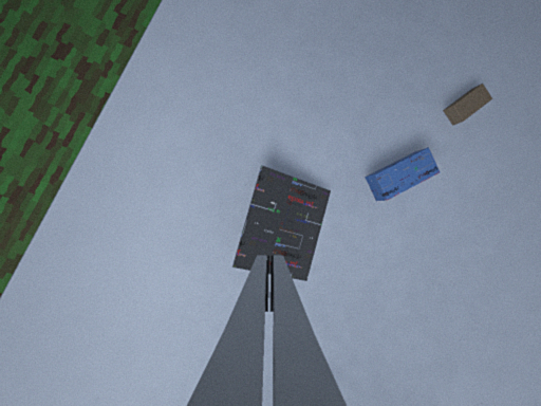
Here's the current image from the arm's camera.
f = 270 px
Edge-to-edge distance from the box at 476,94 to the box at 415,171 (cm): 7.8 cm
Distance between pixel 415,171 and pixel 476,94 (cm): 16.1 cm
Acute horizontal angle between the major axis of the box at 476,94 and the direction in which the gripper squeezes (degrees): 37 deg
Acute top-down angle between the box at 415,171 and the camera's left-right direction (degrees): 26 deg
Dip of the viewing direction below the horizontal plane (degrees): 82 deg
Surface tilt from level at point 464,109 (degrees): 1 deg
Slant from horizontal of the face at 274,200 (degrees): 17 deg
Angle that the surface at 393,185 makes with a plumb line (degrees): 90 deg
